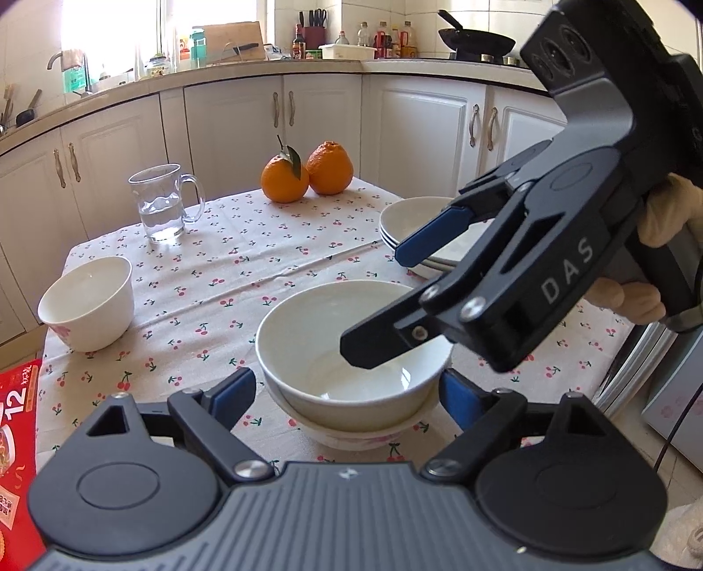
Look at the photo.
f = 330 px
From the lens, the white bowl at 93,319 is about 208 millimeters away.
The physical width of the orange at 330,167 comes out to 80 millimeters.
